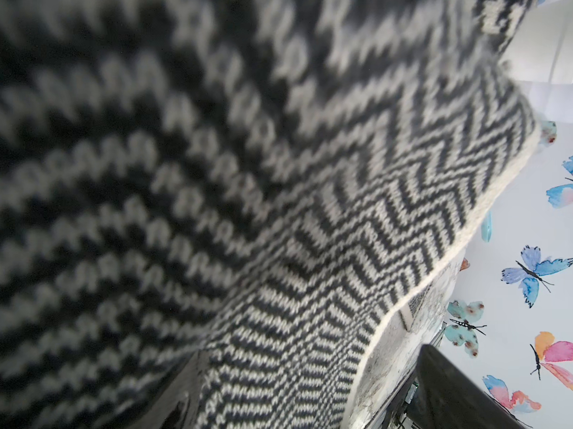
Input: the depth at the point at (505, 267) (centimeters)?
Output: 60.0 centimeters
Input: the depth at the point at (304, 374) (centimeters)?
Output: 12.3 centimeters
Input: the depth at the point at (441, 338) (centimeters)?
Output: 70.1 centimeters
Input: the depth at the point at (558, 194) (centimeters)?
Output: 53.0 centimeters
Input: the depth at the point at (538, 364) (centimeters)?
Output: 54.7 centimeters
